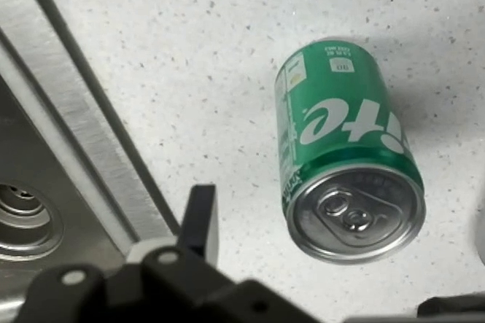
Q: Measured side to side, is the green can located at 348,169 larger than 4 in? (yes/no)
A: no
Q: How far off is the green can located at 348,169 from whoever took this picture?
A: It's roughly 19.4 cm from the lens.
